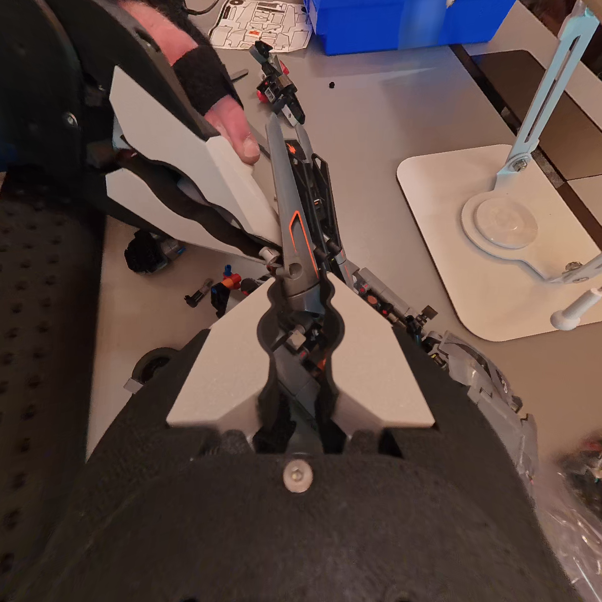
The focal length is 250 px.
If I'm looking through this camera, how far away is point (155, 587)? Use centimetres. I'd say 3.7 cm.
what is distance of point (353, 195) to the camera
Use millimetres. Maybe 285 mm.
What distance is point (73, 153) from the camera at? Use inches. That's 4.9 in.
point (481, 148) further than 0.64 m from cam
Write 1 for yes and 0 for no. 0
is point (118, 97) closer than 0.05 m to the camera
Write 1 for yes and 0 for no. 0
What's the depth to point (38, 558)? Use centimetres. 15.5 cm, roughly.
